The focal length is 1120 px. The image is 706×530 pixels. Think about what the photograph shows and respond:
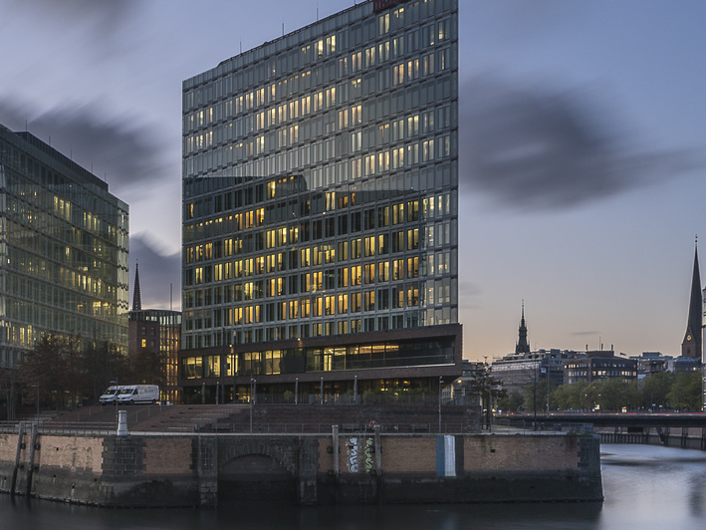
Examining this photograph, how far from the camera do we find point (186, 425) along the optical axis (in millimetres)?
75665

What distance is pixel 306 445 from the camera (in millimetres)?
66850

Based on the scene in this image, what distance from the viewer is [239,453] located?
216 feet

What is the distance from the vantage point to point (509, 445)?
72.0m

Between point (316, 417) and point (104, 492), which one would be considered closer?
point (104, 492)

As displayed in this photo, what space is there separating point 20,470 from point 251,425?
16842 millimetres

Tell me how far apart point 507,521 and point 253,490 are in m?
14.9

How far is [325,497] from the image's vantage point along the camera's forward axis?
6777 centimetres

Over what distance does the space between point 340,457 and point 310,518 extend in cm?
641

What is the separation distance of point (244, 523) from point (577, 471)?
2511 centimetres

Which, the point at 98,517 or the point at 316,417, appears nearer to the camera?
the point at 98,517

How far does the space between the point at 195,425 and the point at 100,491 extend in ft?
34.6

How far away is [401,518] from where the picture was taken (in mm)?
63530

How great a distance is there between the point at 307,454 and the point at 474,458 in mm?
11032

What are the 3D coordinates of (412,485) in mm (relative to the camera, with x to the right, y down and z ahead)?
(3635, 13630, 69149)

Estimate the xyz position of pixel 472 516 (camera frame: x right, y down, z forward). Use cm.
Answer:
(688, 1462, 6529)

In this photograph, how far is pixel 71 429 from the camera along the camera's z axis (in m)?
73.6

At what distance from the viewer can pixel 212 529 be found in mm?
57260

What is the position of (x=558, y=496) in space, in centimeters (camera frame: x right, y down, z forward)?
(1335, 1520, 7386)

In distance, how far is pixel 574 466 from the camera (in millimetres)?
73802

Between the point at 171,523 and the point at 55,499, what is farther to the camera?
the point at 55,499
